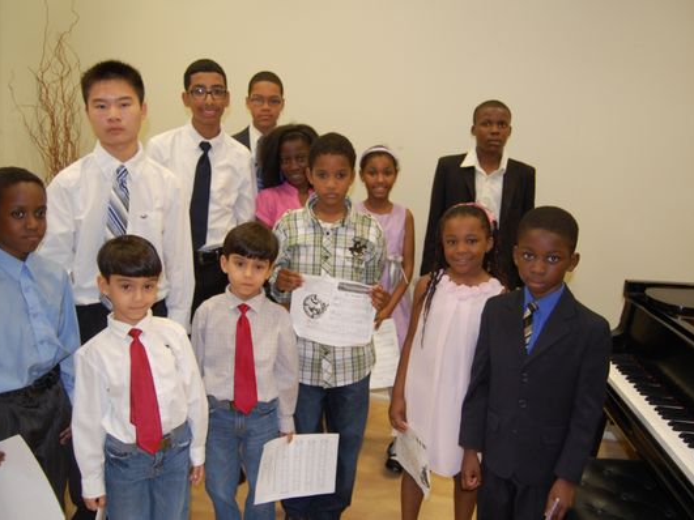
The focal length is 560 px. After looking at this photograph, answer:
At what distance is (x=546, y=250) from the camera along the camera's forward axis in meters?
1.71

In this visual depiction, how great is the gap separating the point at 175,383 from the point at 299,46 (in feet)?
9.39

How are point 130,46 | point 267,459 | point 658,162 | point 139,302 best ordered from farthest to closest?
point 130,46
point 658,162
point 267,459
point 139,302

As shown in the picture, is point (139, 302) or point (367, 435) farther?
point (367, 435)

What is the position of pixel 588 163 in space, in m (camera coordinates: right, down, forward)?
(1.56, -0.62, 3.64)

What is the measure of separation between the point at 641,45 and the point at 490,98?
93cm

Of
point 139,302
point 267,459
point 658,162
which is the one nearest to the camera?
point 139,302

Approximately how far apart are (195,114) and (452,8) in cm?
196

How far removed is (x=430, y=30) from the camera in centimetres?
372

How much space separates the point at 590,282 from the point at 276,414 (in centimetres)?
254

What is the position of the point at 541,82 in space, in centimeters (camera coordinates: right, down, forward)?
(125, -114, 362)

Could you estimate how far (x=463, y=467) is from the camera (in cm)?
192

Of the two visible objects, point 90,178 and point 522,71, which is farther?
point 522,71

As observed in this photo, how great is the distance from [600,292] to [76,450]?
3.26 metres

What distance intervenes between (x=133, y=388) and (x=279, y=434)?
63cm

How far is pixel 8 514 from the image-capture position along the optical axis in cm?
169

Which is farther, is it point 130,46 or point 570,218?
point 130,46

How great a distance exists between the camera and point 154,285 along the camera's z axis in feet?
5.77

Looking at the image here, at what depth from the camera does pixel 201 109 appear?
8.68 ft

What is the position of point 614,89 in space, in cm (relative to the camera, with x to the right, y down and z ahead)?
(167, -106, 353)

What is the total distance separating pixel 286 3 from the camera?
3.88 meters

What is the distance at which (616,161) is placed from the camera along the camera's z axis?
3598 mm

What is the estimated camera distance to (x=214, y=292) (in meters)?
2.70
